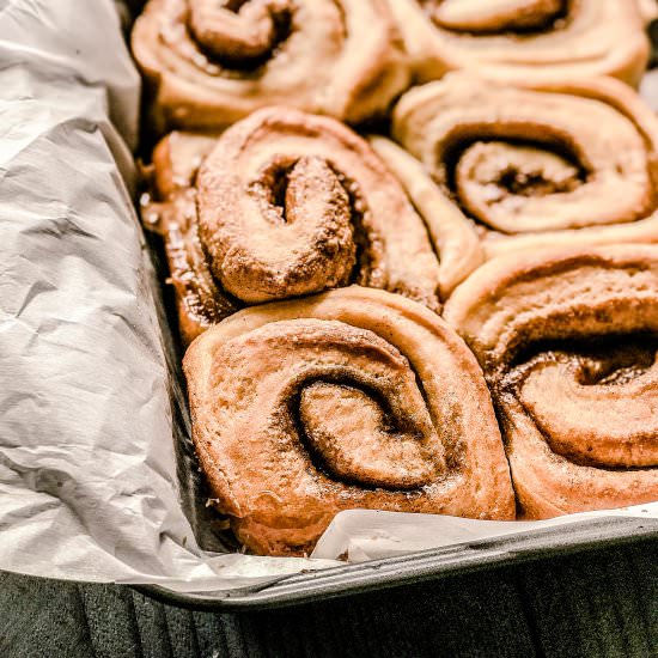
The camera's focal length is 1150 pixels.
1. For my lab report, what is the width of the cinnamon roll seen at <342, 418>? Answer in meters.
0.083 m.
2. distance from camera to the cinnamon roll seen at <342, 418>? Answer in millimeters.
308 mm.
